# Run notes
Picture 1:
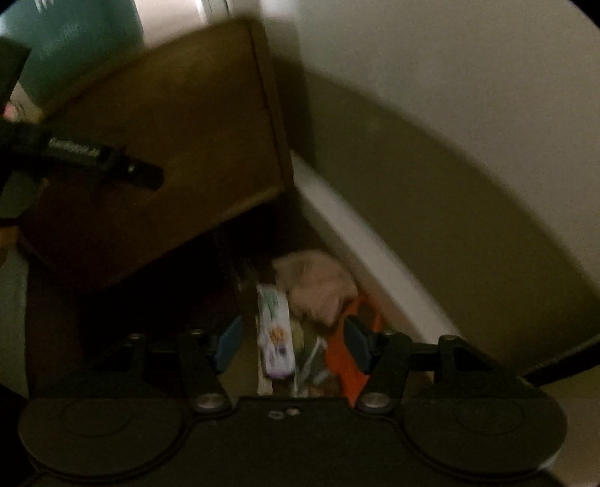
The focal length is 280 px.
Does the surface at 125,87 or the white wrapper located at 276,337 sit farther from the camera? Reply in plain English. In terms of distance to the camera, between the surface at 125,87 and the white wrapper located at 276,337 the larger belongs to the white wrapper located at 276,337.
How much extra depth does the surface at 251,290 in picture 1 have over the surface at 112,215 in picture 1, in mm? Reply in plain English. With the surface at 112,215 in picture 1 set to zero depth, the surface at 251,290 in picture 1 sits at 279 millimeters.
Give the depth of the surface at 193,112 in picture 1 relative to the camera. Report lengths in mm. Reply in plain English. The depth of the surface at 193,112 in picture 1 is 333 millimeters.
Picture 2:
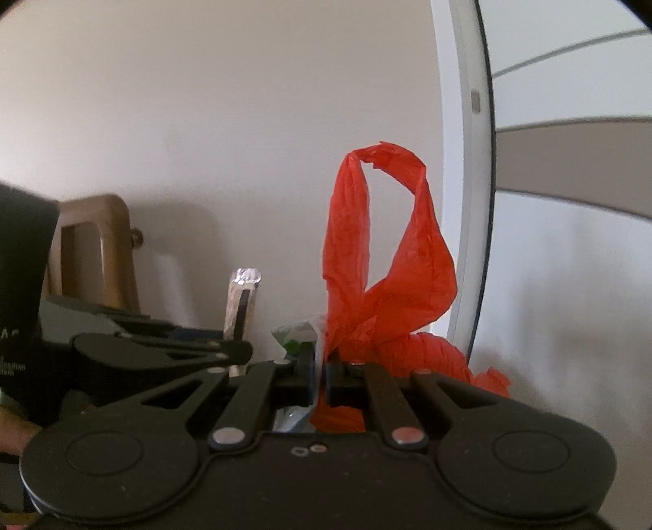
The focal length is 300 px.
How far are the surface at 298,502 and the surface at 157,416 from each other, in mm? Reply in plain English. A string stretched from the surface at 298,502 to the surface at 157,416 would measure 41 millimeters.
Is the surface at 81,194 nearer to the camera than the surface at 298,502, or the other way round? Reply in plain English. Between the surface at 298,502 and the surface at 81,194, the one closer to the camera is the surface at 298,502.
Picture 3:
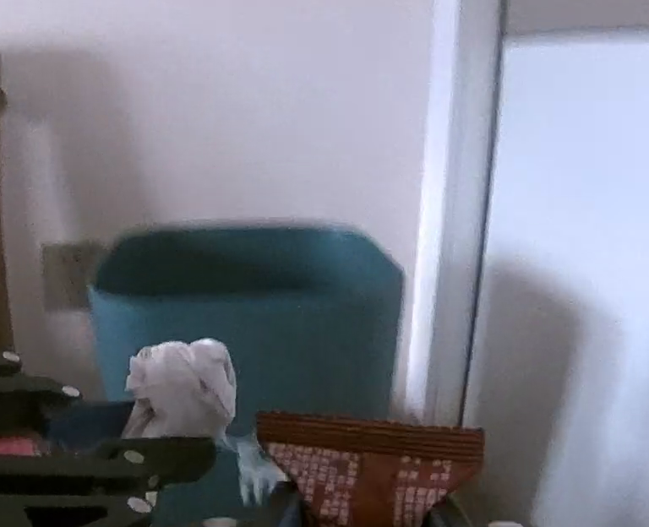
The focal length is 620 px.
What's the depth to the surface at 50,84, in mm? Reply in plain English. The distance from the camera to the surface at 50,84 comes out to 684 millimeters.
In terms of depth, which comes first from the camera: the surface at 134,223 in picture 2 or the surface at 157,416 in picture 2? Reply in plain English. Measured from the camera, the closer of the surface at 134,223 in picture 2 and the surface at 157,416 in picture 2 is the surface at 157,416 in picture 2.
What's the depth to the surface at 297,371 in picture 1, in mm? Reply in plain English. The estimated depth of the surface at 297,371 in picture 1 from the camera is 506 millimeters.
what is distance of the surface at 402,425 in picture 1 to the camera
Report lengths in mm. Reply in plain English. In camera coordinates, the surface at 402,425 in picture 1 has a depth of 48 millimeters.
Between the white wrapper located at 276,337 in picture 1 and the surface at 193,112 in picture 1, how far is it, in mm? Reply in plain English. In the real scene, the surface at 193,112 in picture 1 and the white wrapper located at 276,337 in picture 1 are separated by 409 millimeters, point to point.
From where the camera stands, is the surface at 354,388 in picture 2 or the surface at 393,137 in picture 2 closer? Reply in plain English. When the surface at 354,388 in picture 2 and the surface at 393,137 in picture 2 are compared by distance to the camera, the closer is the surface at 354,388 in picture 2.
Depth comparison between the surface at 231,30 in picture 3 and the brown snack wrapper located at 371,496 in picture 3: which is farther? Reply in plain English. Between the brown snack wrapper located at 371,496 in picture 3 and the surface at 231,30 in picture 3, the one that lies farther from the camera is the surface at 231,30 in picture 3.
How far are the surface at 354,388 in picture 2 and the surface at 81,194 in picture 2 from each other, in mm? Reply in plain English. Taking depth into account, the surface at 354,388 in picture 2 and the surface at 81,194 in picture 2 are 782 millimeters apart.
